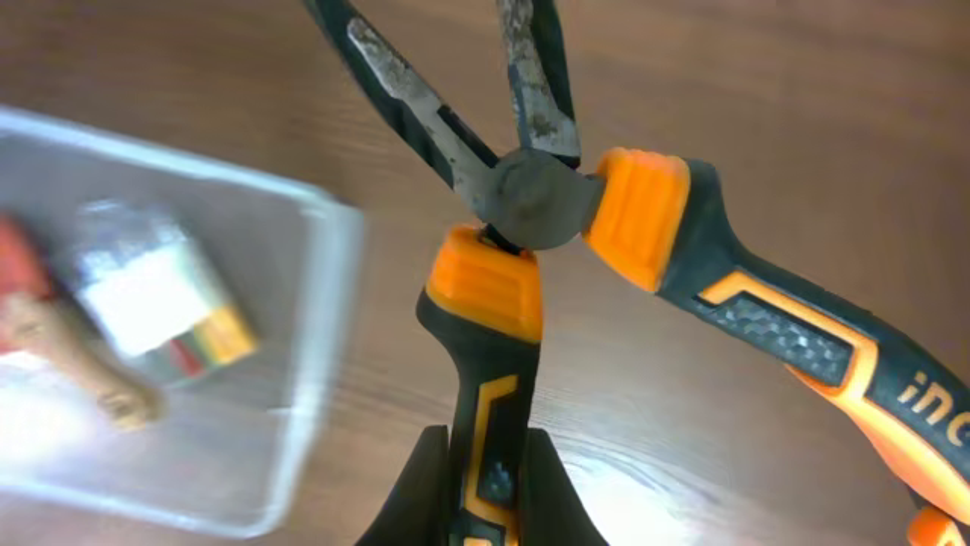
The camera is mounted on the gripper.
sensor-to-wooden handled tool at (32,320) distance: 327 millimeters
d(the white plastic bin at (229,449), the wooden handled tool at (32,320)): 155 millimeters
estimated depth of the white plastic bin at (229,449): 356 millimeters
